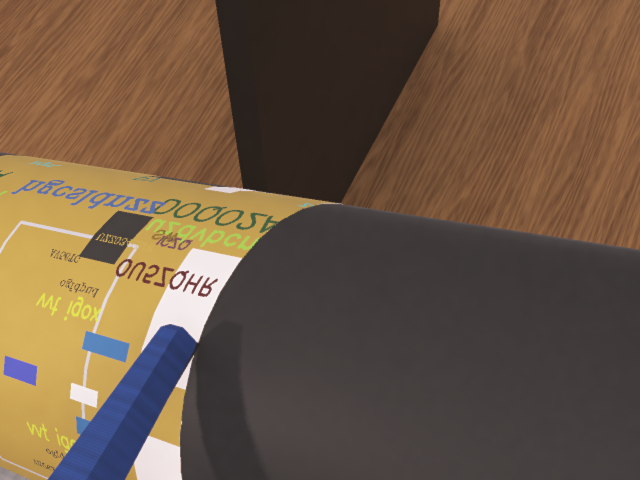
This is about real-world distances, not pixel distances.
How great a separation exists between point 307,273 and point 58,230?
73 millimetres

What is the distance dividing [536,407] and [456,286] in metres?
0.030

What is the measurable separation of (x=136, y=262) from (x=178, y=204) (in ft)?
0.067

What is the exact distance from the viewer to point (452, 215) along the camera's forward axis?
5.711 ft

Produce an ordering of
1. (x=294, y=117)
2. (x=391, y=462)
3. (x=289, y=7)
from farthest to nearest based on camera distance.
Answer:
(x=294, y=117) > (x=289, y=7) > (x=391, y=462)

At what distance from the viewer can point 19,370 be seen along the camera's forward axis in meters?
0.231

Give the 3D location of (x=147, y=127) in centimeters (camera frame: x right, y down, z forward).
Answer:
(-32.1, -20.9, 187.3)

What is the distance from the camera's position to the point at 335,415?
0.592 feet

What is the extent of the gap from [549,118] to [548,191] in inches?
6.70

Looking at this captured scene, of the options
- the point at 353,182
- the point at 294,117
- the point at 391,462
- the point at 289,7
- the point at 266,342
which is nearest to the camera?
the point at 391,462

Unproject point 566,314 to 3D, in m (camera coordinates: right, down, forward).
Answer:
(0.042, 0.013, 0.170)

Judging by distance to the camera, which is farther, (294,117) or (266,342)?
(294,117)

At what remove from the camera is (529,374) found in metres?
0.165

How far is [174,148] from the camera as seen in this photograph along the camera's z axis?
1.842 metres

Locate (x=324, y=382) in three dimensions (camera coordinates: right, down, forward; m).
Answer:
(0.001, 0.026, 0.184)

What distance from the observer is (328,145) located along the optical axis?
61.72 inches

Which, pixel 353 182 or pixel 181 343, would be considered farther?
pixel 353 182

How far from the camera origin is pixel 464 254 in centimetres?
19.1

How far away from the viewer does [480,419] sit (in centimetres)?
16.6

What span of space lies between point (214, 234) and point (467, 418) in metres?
0.077

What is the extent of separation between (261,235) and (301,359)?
0.036 m

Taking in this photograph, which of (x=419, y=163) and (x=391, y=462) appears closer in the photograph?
(x=391, y=462)

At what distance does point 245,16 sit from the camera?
1.108m
